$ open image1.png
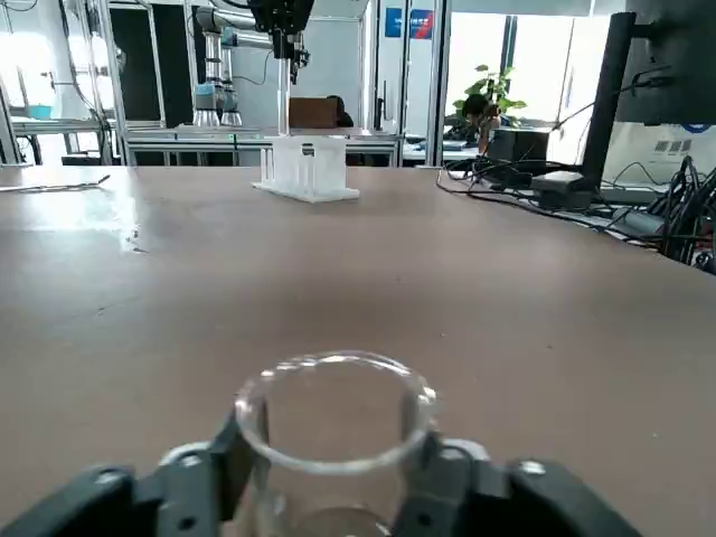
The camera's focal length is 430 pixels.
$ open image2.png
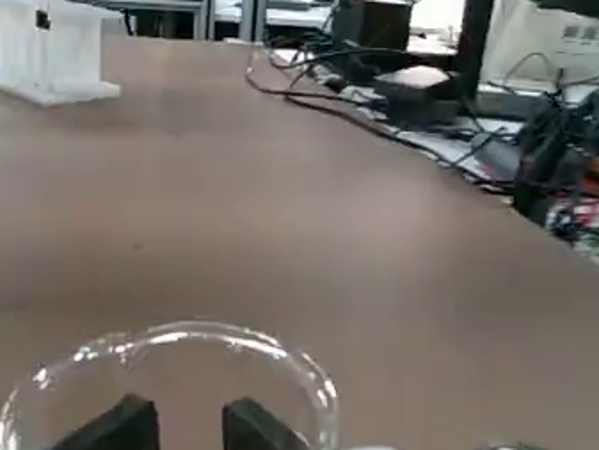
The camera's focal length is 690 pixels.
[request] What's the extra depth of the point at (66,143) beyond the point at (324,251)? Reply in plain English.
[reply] The point at (66,143) is more remote from the camera than the point at (324,251) by 0.16 m.
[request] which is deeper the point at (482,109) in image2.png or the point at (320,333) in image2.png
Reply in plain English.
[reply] Between the point at (482,109) in image2.png and the point at (320,333) in image2.png, the object deeper in the scene is the point at (482,109) in image2.png.
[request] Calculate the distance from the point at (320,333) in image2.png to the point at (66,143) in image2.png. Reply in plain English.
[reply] The point at (320,333) in image2.png and the point at (66,143) in image2.png are 0.35 m apart.
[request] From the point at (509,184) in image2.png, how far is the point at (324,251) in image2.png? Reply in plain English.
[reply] A string stretched from the point at (509,184) in image2.png to the point at (324,251) in image2.png would measure 0.22 m.
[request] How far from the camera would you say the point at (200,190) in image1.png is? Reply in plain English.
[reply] The point at (200,190) in image1.png appears at a camera distance of 0.81 m.
